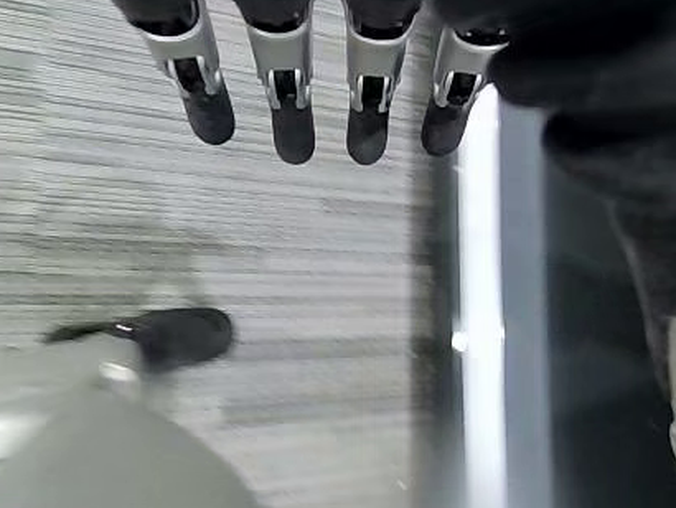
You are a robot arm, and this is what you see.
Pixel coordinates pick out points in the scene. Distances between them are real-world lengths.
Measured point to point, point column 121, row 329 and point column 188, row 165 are 19 cm apart.
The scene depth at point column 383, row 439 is 62 cm.
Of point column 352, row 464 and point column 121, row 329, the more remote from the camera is point column 352, row 464.
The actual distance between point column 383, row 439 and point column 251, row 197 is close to 33 cm.
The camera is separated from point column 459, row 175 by 55 cm.
